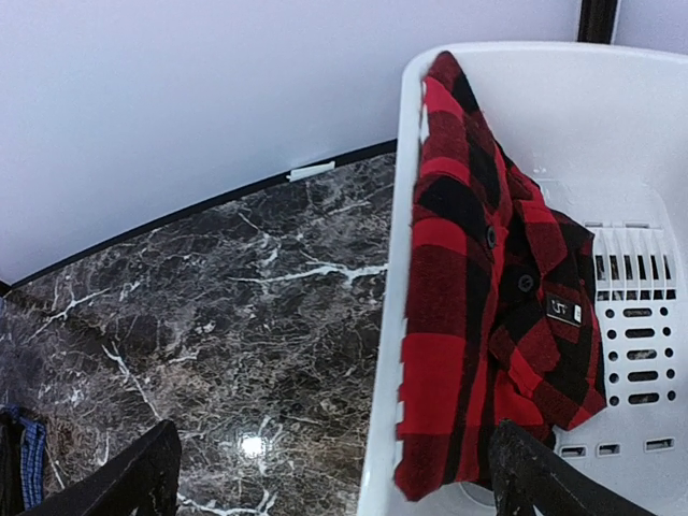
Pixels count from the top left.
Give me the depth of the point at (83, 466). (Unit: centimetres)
36 centimetres

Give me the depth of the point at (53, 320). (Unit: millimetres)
501 millimetres

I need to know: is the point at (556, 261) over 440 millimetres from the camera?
No

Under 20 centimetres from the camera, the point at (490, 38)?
No

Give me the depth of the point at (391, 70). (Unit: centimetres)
36 centimetres

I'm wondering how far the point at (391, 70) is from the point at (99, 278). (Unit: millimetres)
511 millimetres

